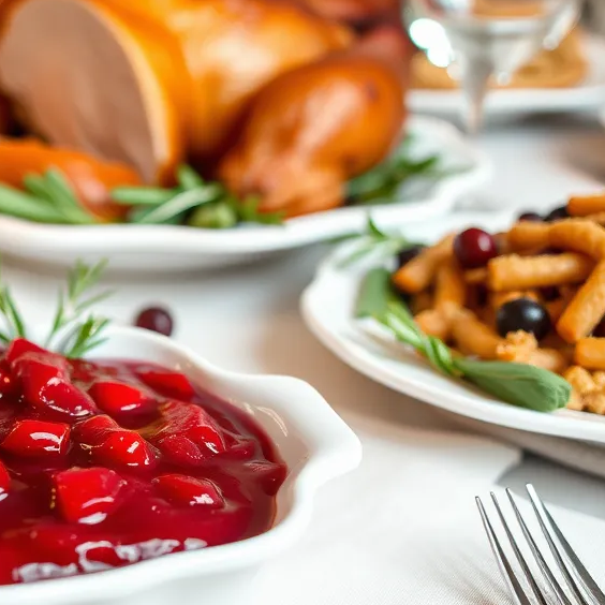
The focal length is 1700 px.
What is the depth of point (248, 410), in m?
0.612
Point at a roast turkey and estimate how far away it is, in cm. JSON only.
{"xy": [197, 75], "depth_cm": 89.9}
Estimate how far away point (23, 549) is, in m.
0.523
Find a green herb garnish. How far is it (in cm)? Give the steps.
Location: (458, 366)
Edges: (360, 296), (559, 409)
Span in the image = sqrt((559 - 360)^2 + (409 - 296)^2) = 229 px
Physical span: about 8.9 cm
Distance from the camera = focal length * physical span / span in the image = 1700 * 8.9 / 229 = 66.1 cm
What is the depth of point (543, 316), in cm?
68.1
